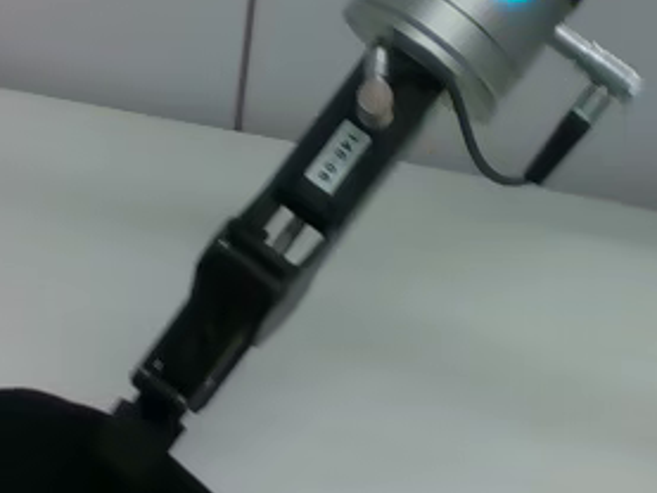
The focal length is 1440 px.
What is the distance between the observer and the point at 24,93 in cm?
82.4

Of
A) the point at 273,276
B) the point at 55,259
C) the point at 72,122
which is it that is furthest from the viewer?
the point at 72,122

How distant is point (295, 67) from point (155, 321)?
0.955ft

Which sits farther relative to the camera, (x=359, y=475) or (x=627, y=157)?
(x=627, y=157)

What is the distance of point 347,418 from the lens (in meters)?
0.521

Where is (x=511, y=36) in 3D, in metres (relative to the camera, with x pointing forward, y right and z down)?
(0.407, 0.051, -0.059)

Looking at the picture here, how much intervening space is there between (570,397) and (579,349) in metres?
0.045

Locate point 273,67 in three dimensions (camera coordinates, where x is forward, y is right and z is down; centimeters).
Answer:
(82.8, -3.1, -10.3)

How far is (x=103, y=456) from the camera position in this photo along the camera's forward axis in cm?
43.9

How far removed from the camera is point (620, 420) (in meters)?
0.549

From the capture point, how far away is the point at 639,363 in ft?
1.964

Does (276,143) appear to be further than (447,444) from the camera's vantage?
Yes

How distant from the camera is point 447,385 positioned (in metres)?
0.556

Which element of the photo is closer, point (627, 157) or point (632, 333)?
point (632, 333)

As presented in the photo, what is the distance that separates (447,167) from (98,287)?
0.289 m

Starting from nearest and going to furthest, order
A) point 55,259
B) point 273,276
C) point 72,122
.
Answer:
point 273,276, point 55,259, point 72,122

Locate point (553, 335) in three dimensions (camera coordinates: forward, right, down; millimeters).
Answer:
(612, 95, 38)

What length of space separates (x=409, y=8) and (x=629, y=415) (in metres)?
0.220

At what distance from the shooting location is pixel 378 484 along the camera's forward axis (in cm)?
48.0

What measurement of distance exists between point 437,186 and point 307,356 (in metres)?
0.231

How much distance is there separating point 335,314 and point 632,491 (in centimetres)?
15.4

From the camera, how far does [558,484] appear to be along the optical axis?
0.499 m

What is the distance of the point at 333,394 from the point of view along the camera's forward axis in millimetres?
535
